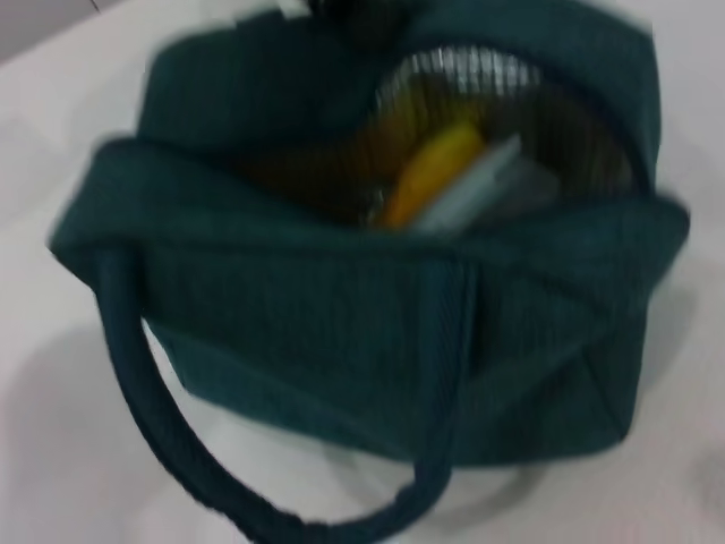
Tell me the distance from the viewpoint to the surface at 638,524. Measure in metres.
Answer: 0.304m
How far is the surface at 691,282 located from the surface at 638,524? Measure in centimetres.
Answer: 13.3cm
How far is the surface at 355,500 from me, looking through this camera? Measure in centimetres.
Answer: 33.7cm
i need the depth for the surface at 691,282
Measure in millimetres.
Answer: 366mm
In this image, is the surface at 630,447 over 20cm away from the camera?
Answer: yes
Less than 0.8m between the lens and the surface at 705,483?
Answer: yes
